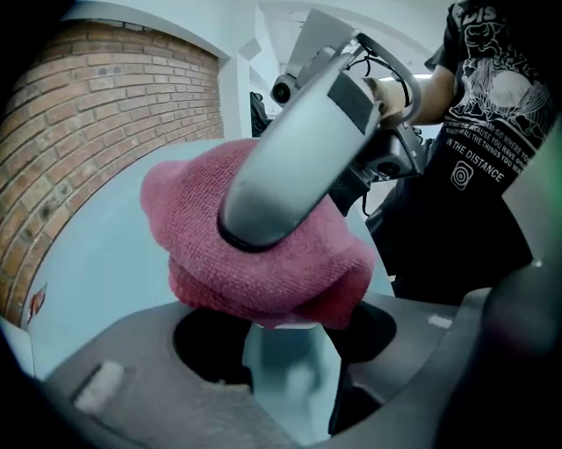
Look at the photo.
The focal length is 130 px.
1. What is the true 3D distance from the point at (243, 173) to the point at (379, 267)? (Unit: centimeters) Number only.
18.2
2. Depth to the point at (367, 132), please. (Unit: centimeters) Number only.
4.6
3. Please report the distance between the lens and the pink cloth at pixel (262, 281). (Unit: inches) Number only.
2.2
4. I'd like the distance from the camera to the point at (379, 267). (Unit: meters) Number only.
0.140
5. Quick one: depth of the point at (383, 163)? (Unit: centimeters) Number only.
9.8
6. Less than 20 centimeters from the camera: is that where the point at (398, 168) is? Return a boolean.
true
